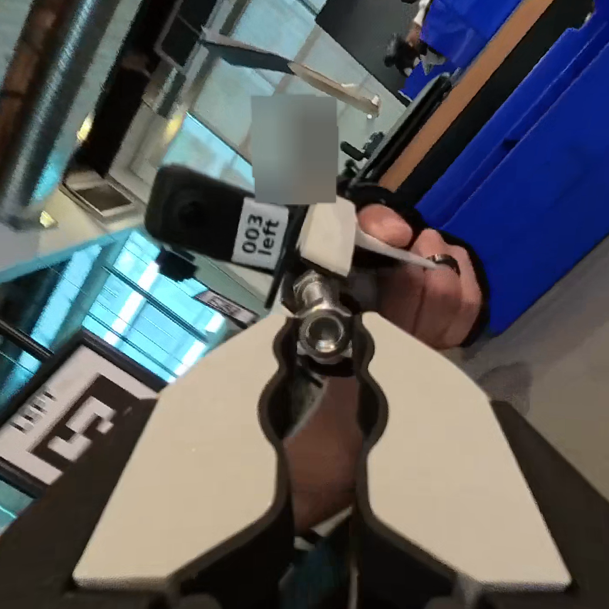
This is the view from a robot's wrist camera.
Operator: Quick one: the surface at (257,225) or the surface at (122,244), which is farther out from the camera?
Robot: The surface at (122,244)
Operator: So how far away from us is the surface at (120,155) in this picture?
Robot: 5.00 meters
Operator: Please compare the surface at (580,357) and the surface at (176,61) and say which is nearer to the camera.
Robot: The surface at (580,357)
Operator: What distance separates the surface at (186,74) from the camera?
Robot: 4.31 meters
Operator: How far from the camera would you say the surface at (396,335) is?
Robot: 0.11 meters
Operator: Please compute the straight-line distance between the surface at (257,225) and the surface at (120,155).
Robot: 5.21 meters
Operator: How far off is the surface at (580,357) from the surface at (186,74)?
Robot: 4.61 meters
